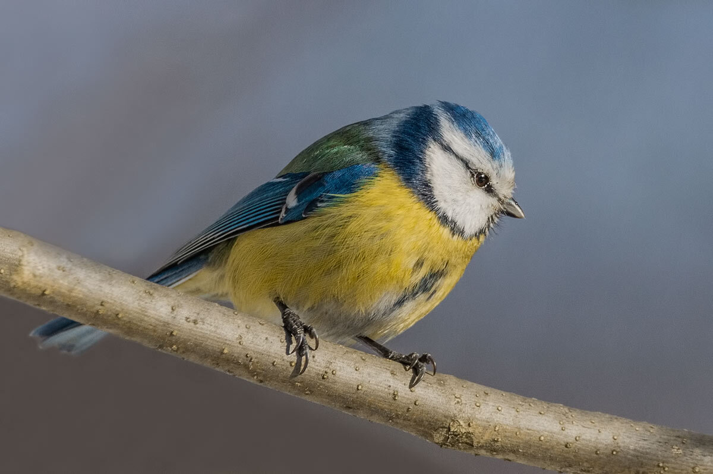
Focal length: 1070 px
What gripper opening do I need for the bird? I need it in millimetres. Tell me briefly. The span of the bird from edge to edge is 54 mm.
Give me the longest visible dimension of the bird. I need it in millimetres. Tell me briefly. Tip to tip, the bird measures about 103 mm.
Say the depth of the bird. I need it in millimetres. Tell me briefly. The bird has a depth from the camera of 208 mm.
